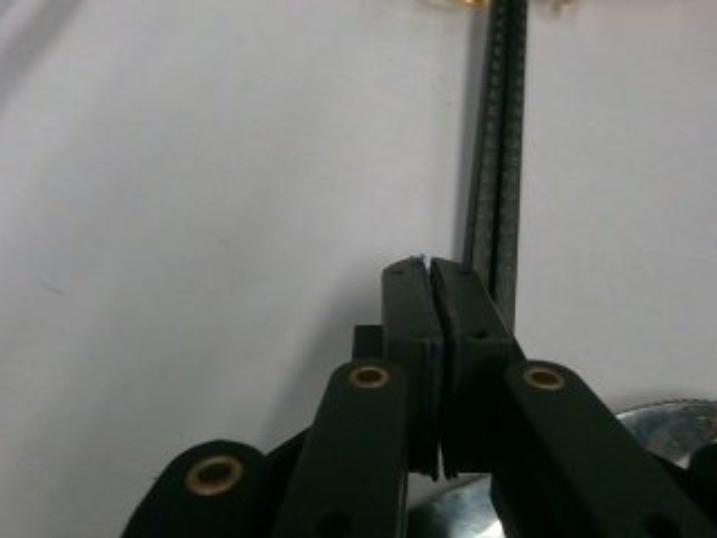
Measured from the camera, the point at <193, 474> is 2 inches away.
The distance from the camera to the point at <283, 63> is 5 inches.
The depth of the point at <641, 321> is 5 inches.
